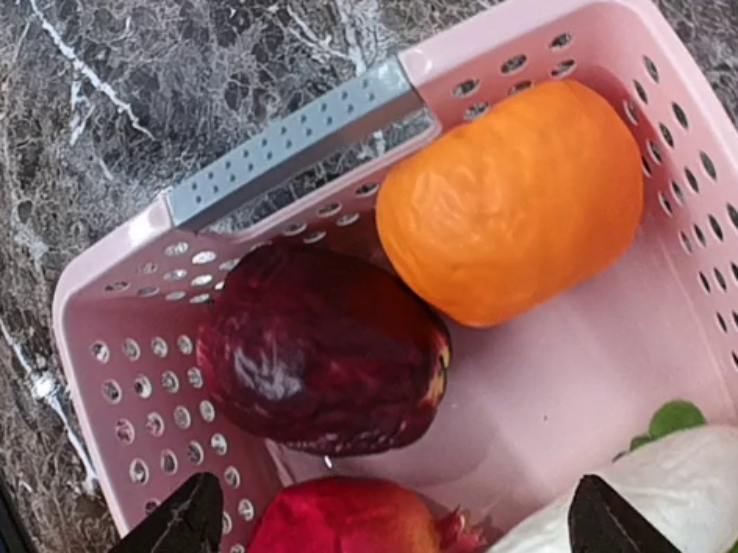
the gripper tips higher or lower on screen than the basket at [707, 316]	Lower.
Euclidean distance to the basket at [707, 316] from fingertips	5 inches.
